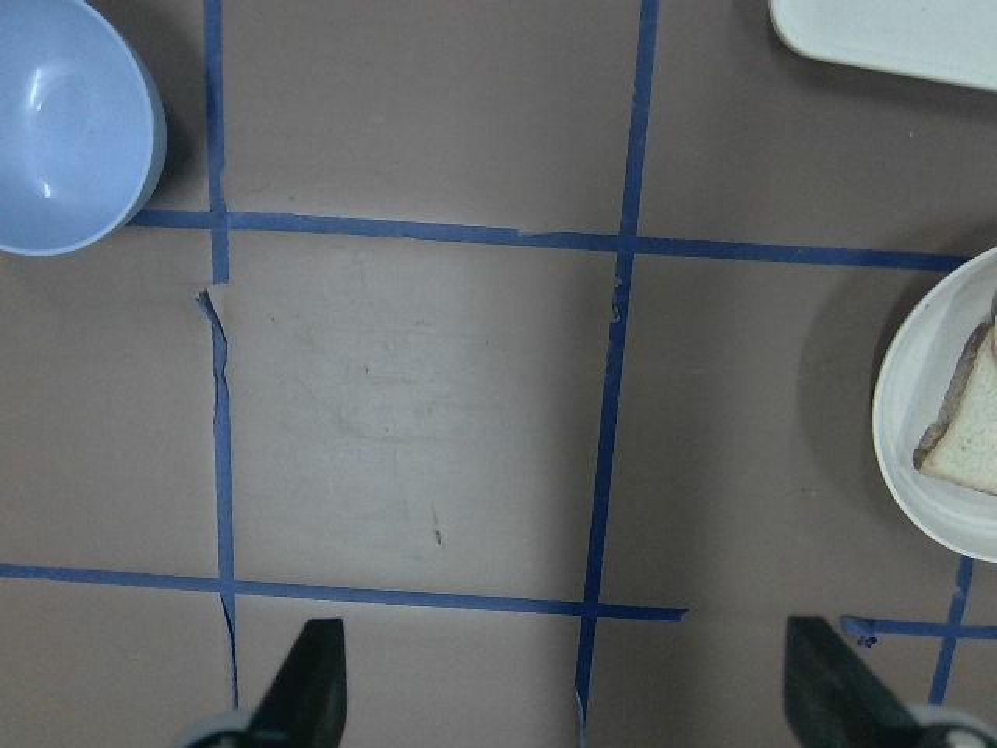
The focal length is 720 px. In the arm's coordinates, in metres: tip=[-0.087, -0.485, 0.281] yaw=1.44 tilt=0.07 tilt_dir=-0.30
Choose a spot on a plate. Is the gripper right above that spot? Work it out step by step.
Plate: at (957, 515)
Where the gripper would land: (530, 387)
Gap right in the picture ~ 0.261 m
Gap up in the picture ~ -0.086 m
Picture right, in the arm's axes = (cos(yaw), sin(yaw)) = (cos(1.44), sin(1.44)) = (0.130, 0.991)
Picture up, in the arm's axes = (-sin(yaw), cos(yaw)) = (-0.991, 0.130)
Move = gap right * picture right + gap up * picture up = 0.261 * (0.130, 0.991) + (-0.086) * (-0.991, 0.130) = (0.119, 0.247) m
Goal = tip + move = (-0.087, -0.485) + (0.119, 0.247) = (0.032, -0.238) m
Distance to move = sqrt(0.119**2 + 0.247**2) = 0.274 m
Lined up (within 0.02 m)? 0.274 >= 0.02, so no
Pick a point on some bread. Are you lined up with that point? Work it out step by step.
Bread: at (957, 451)
Where the gripper would land: (530, 387)
Gap right in the picture ~ 0.249 m
Gap up in the picture ~ -0.040 m
Picture right, in the arm's axes = (cos(yaw), sin(yaw)) = (cos(1.44), sin(1.44)) = (0.130, 0.991)
Picture up, in the arm's axes = (-sin(yaw), cos(yaw)) = (-0.991, 0.130)
Move = gap right * picture right + gap up * picture up = 0.249 * (0.130, 0.991) + (-0.040) * (-0.991, 0.130) = (0.072, 0.242) m
Goal = tip + move = (-0.087, -0.485) + (0.072, 0.242) = (-0.015, -0.243) m
Distance to move = sqrt(0.072**2 + 0.242**2) = 0.252 m
Lined up (within 0.02 m)? 0.252 >= 0.02, so no
